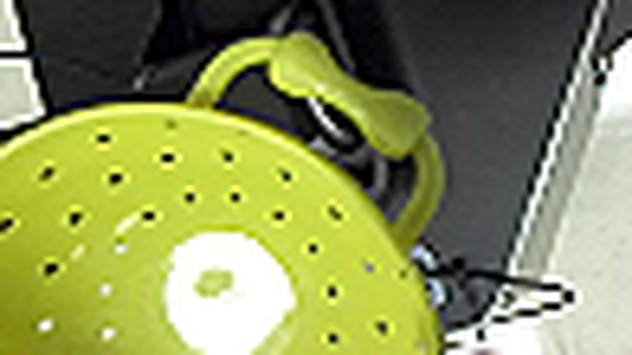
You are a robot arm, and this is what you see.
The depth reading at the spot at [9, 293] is 14.6 cm.
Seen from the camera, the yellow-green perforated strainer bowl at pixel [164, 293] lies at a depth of 16.5 cm.
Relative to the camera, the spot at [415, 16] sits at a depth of 43.0 cm.
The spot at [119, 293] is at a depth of 16.1 cm.
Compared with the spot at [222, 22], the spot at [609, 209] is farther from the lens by 12.0 cm.
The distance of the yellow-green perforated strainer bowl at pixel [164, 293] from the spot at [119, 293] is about 1.2 cm.
